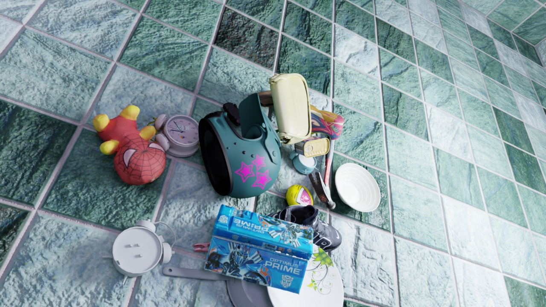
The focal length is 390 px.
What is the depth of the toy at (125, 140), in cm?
98.7
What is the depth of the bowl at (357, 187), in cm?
128.1
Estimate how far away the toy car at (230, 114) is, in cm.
123.6
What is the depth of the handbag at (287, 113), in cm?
119.7
